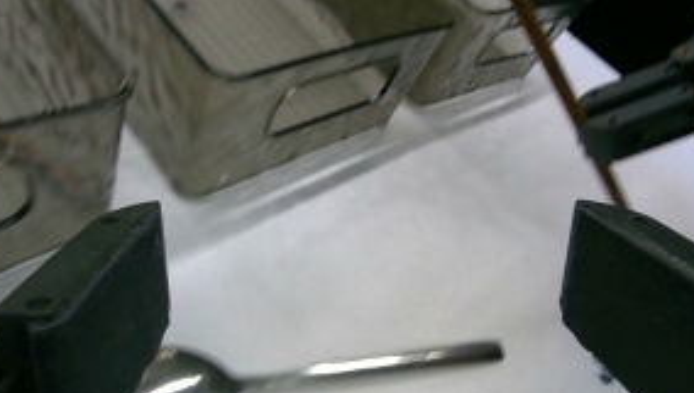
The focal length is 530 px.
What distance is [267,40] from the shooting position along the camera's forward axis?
335mm

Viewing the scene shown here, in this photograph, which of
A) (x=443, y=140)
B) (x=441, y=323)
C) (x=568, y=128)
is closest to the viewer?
(x=441, y=323)

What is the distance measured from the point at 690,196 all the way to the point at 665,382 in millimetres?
413

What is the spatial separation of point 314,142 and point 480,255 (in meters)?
0.110

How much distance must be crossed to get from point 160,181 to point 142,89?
0.043 metres

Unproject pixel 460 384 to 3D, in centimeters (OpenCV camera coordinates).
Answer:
(5.0, 8.3, 23.7)

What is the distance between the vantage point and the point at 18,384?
0.202 ft

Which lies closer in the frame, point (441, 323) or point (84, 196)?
point (84, 196)

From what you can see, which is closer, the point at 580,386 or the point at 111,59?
the point at 111,59

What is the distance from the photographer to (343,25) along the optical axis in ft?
1.105

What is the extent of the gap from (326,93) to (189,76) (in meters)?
0.139

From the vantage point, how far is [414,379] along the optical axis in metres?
0.229

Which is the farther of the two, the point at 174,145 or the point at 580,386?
the point at 580,386

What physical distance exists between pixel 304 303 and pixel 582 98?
0.145 metres

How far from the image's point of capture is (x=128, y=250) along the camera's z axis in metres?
0.080

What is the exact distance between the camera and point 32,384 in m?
0.062

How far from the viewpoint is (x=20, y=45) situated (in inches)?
8.61

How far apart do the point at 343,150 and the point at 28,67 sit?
16.1 cm

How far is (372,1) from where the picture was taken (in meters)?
0.313

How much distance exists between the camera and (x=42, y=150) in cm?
15.3

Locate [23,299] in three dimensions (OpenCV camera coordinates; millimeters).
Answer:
(-41, 13, 64)

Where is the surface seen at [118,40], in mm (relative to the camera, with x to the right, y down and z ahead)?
(-99, -68, 224)

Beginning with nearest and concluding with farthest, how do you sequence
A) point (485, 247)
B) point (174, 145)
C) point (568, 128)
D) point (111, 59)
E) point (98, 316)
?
point (98, 316)
point (111, 59)
point (174, 145)
point (485, 247)
point (568, 128)
